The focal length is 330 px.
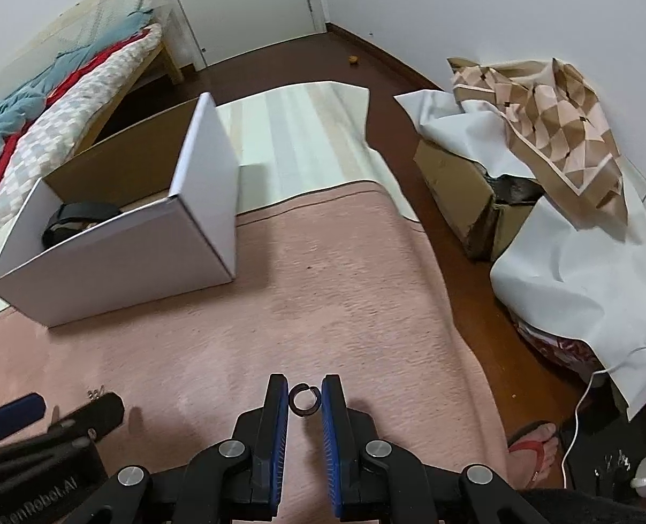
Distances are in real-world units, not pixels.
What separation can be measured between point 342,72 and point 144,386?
5.219ft

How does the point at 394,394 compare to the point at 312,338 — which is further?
the point at 312,338

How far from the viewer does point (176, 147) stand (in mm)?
231

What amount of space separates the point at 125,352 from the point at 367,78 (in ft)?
4.868

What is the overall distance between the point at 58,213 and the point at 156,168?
0.295 ft

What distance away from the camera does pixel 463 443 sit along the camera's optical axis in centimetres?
11.8

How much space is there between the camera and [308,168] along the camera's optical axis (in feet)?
0.787

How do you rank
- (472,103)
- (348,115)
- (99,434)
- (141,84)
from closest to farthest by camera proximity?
(99,434), (348,115), (472,103), (141,84)

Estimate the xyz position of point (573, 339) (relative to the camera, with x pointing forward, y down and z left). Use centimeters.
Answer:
(38.0, 10.1, -37.8)

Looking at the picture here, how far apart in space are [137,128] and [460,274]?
64.3 cm

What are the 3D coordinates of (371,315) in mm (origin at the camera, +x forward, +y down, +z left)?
(162, 26, -24)

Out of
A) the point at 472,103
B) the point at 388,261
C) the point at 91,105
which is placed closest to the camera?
the point at 388,261

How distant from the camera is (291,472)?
12.2cm

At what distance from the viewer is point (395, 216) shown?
0.671 ft

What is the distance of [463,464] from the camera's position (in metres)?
0.113

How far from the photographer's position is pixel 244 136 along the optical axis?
0.947 feet

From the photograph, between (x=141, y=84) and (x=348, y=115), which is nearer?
(x=348, y=115)

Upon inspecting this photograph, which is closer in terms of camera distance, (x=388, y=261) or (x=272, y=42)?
(x=388, y=261)

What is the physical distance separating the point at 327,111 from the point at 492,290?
523mm

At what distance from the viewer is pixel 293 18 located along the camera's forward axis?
5.929 ft

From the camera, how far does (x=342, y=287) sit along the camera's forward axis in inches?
6.89

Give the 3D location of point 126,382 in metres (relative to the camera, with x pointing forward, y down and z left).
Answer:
(0.160, 0.069, 0.116)

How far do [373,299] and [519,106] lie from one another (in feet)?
2.195
